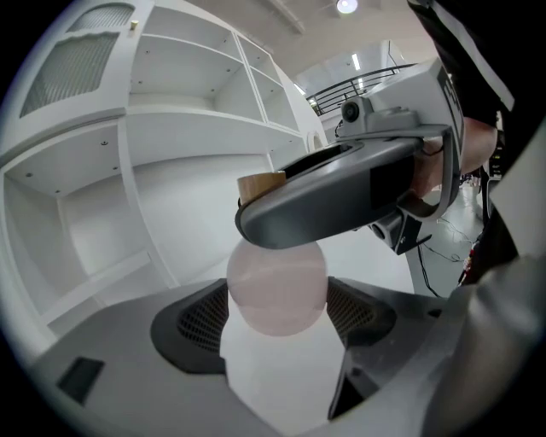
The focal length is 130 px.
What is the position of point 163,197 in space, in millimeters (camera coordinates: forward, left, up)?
(359, 384, 71)

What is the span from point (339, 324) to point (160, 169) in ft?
1.895

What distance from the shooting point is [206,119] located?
0.837 feet

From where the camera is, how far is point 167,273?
13.56 inches

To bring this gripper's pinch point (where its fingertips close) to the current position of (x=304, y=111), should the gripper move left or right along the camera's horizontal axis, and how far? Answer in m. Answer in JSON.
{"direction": "right", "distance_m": 0.427}

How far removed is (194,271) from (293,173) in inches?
19.77

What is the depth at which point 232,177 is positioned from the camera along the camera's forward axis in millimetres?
585

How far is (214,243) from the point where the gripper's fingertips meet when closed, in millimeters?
465

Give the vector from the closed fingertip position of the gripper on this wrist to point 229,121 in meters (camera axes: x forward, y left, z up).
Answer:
(0.194, 0.136, 0.328)

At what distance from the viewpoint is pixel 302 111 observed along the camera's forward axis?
146.2cm

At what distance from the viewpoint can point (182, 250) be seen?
0.396m

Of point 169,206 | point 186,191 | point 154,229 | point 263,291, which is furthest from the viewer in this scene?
point 186,191

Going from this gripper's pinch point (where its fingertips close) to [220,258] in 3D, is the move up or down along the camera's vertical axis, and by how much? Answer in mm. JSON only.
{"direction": "down", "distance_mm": 115}

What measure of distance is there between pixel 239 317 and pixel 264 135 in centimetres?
64.9

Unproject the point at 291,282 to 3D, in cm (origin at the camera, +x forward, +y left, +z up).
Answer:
(7.0, -0.9, -3.7)

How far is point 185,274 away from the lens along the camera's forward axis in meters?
0.390

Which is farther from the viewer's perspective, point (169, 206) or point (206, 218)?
point (206, 218)

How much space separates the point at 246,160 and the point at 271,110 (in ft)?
1.140

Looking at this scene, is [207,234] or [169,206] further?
[207,234]

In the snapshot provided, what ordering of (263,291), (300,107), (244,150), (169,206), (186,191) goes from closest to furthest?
(263,291), (169,206), (186,191), (244,150), (300,107)

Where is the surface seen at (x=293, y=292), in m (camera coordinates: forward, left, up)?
(0.070, -0.011, -0.044)

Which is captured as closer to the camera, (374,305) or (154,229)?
(374,305)

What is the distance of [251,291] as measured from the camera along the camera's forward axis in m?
0.070

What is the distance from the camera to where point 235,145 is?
1.600 feet

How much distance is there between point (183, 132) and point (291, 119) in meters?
0.558

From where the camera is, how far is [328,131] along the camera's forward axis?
344.9cm

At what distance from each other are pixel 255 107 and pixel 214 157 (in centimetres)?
27.3
